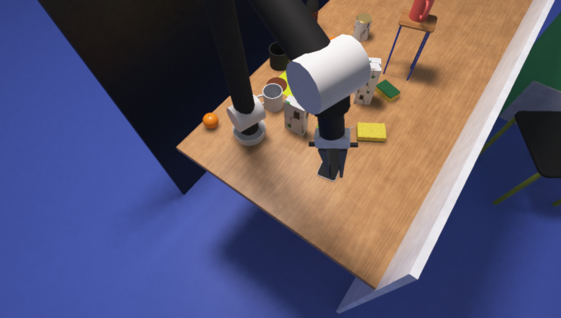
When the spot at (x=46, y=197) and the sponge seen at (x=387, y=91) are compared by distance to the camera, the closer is the sponge seen at (x=387, y=91).
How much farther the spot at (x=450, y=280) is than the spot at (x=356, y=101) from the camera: 0.50 meters.
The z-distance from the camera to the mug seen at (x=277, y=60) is 1.38 meters.
